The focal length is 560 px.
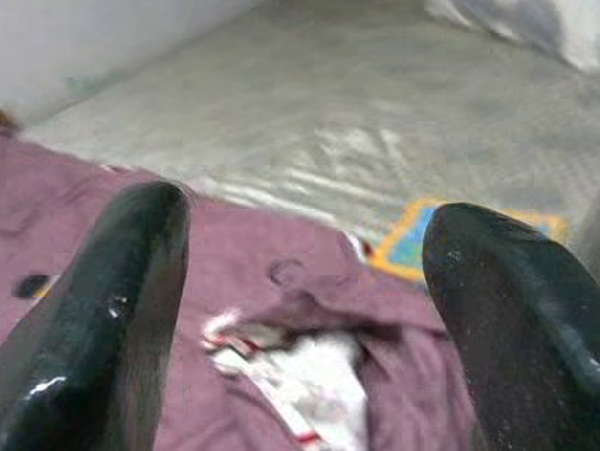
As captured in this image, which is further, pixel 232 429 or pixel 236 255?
pixel 236 255

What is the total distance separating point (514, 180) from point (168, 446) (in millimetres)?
553

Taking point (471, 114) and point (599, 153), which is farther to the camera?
point (471, 114)

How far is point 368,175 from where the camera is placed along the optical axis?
0.87 m

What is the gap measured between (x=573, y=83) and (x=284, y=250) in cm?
61.3

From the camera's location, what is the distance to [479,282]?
86 mm

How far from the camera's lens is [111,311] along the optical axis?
64 millimetres

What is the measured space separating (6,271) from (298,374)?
1.830 feet

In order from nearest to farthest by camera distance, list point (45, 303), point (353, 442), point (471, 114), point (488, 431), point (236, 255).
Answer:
point (45, 303), point (488, 431), point (353, 442), point (236, 255), point (471, 114)

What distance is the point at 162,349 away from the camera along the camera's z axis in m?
0.09

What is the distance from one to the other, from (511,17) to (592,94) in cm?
33.9

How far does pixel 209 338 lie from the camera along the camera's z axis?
518 mm

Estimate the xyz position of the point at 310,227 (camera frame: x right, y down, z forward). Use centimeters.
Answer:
(1.3, 0.2, 73.7)

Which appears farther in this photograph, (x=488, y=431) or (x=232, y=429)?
(x=232, y=429)

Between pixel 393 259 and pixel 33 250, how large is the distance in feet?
1.85

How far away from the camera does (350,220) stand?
0.78 metres

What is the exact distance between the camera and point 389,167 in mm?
873

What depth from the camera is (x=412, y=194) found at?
31.51 inches

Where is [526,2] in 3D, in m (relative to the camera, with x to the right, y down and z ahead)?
(0.456, -0.450, 1.117)

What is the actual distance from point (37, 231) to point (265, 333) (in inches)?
22.22

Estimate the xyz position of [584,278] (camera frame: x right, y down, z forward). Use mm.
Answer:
(35, 6, 72)

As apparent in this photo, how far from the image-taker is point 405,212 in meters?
0.77

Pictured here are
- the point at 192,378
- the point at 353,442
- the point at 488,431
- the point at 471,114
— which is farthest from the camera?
the point at 471,114
